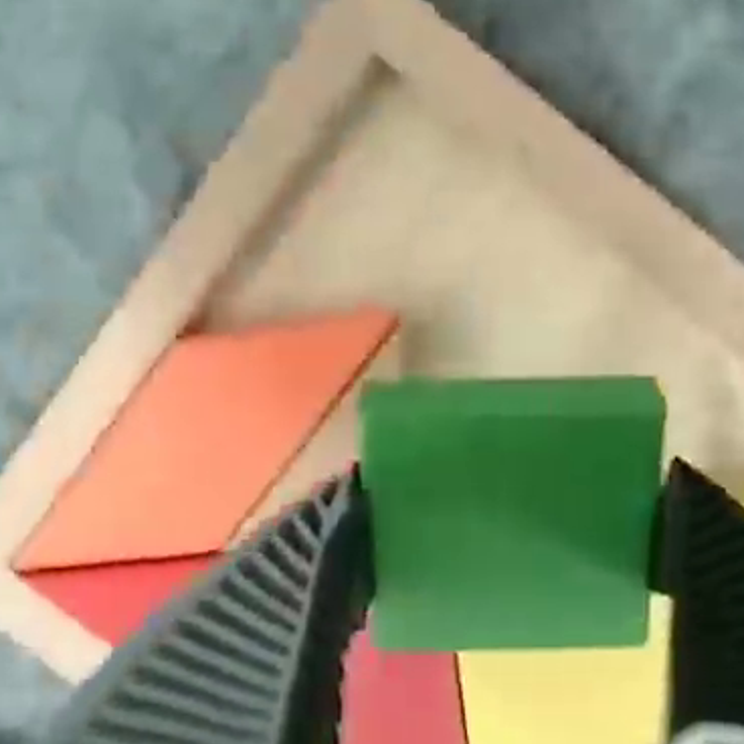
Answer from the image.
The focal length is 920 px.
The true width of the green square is 3 centimetres.
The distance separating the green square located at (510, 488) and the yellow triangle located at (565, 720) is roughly 5 centimetres.
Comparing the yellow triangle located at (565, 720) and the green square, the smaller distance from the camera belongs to the green square.
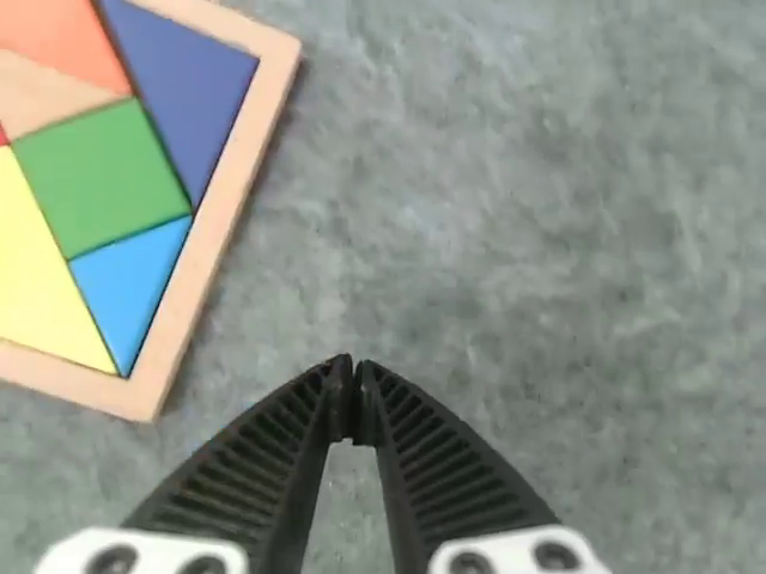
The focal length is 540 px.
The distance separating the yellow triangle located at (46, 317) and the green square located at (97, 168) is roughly 4 centimetres.
